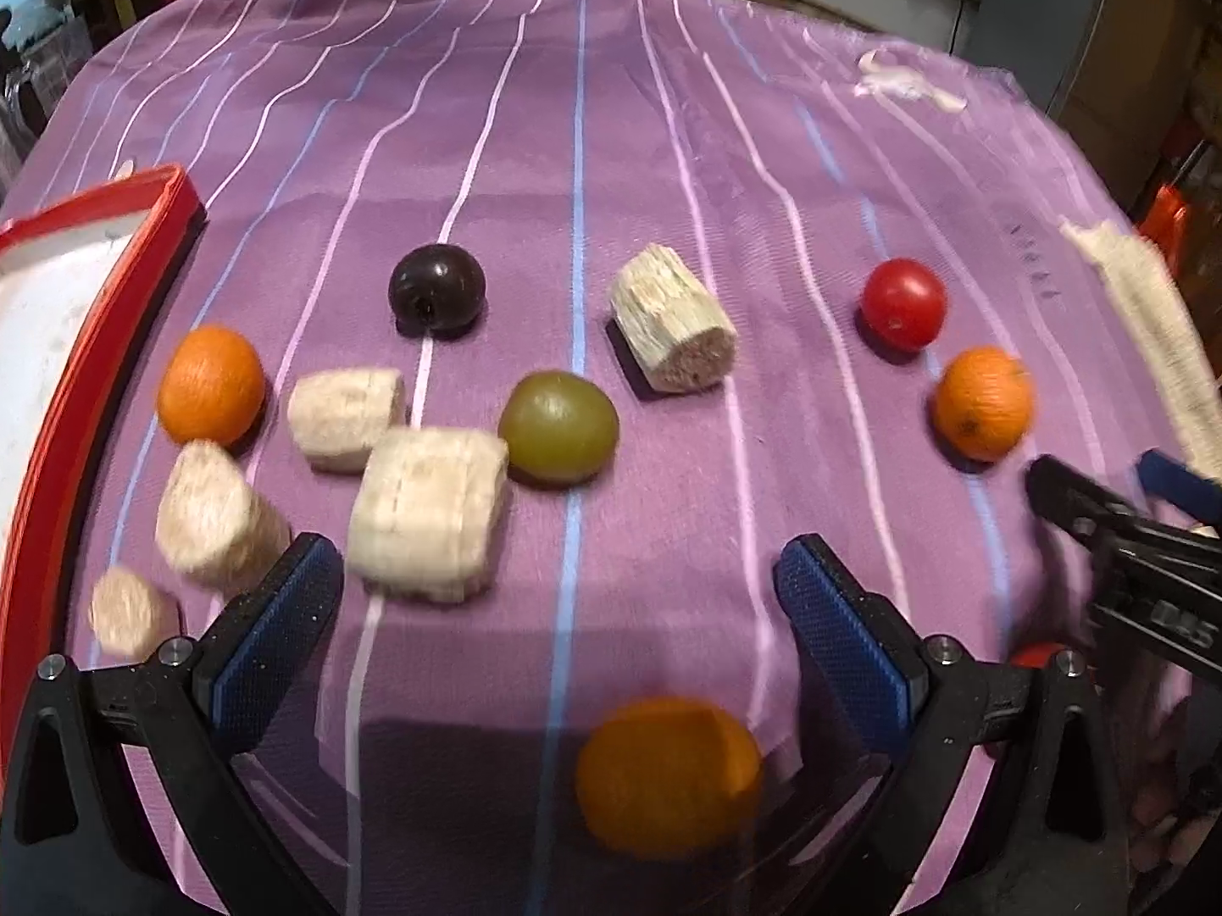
The span of the green grape at 559,427 from edge to edge is 27 millimetres.
The photo places the green grape at 559,427 at a depth of 110 millimetres.
Seen from the camera, the dark plum at 436,287 lies at a depth of 134 millimetres.
Of the two, the purple striped cloth at 563,95 and the red tomato at 904,304, the one nearest the camera is the red tomato.
